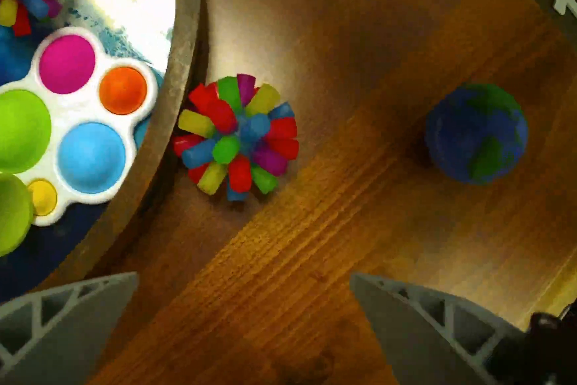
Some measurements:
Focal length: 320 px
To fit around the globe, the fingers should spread 6.2 centimeters.
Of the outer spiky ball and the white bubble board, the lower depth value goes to the outer spiky ball.
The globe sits 17.4 centimeters from the camera.
